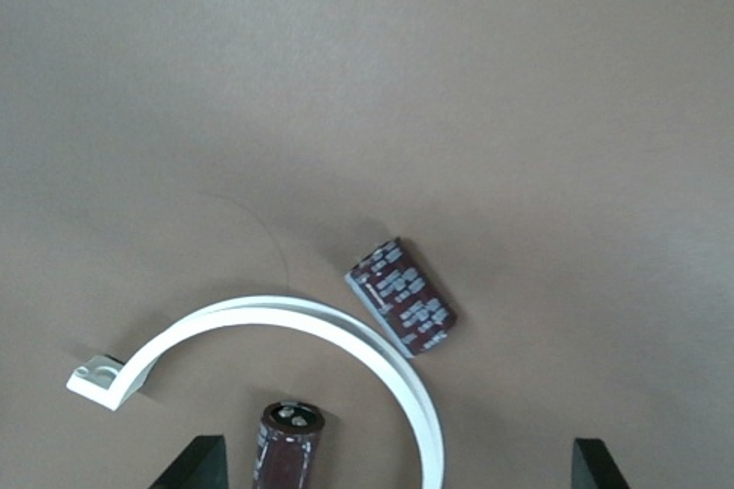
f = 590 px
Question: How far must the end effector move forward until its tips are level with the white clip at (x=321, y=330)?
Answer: Looks like 9.3 cm.

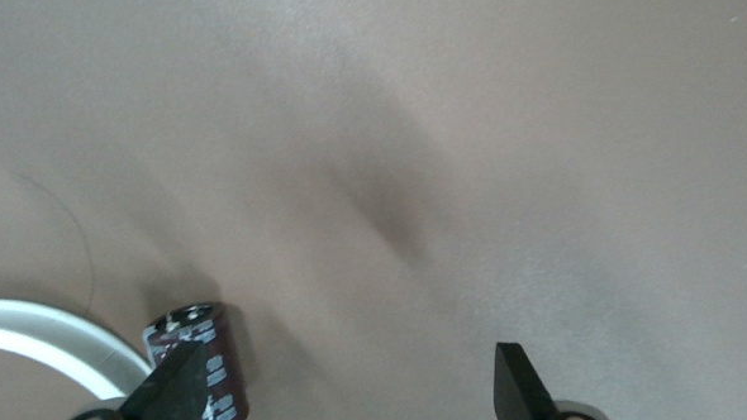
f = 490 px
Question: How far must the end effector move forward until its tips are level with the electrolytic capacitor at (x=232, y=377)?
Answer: Looks like 2.0 cm.

